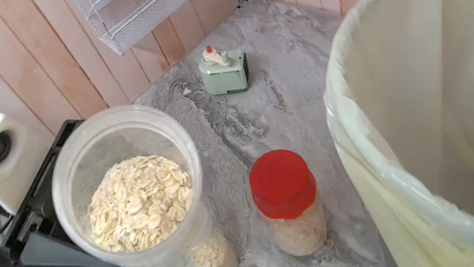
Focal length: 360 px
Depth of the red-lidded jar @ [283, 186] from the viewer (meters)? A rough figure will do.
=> 0.38 meters
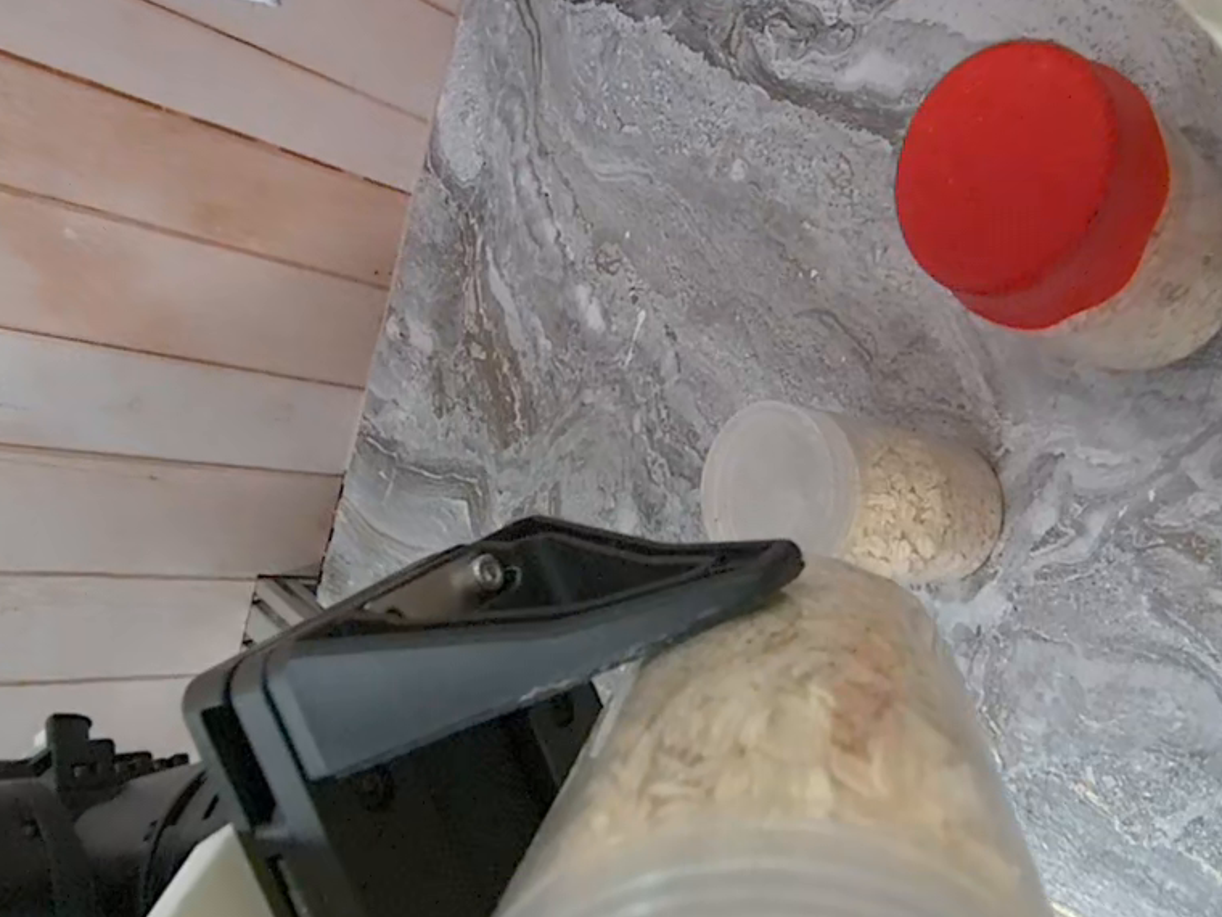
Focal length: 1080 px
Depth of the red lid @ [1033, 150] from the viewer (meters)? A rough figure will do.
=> 0.28 meters
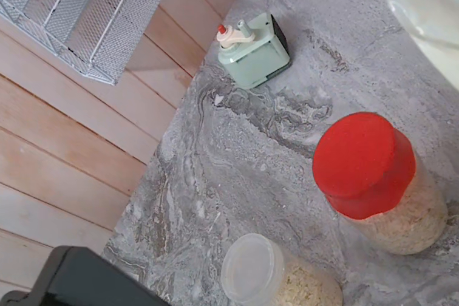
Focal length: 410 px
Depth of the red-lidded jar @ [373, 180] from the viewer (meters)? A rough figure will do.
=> 0.27 meters
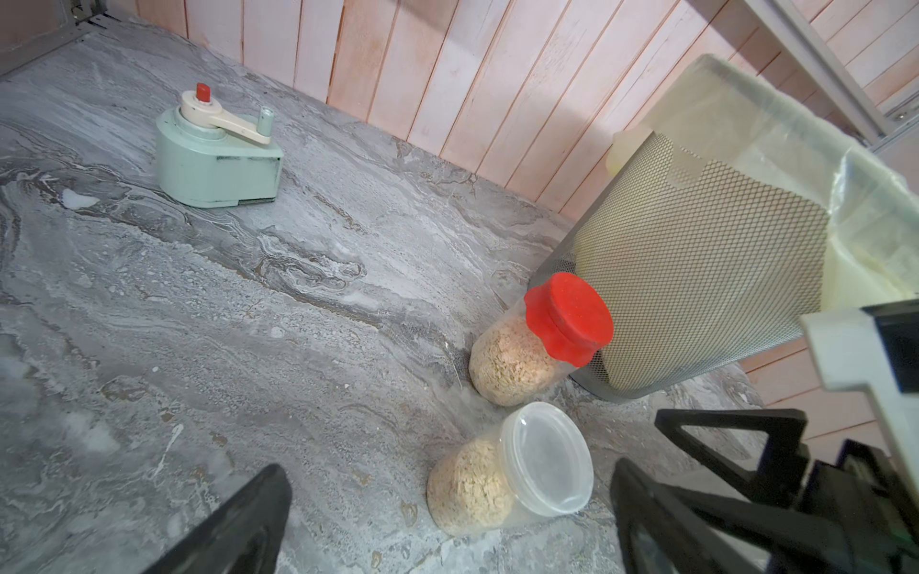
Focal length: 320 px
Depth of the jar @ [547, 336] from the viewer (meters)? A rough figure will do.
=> 0.24 meters
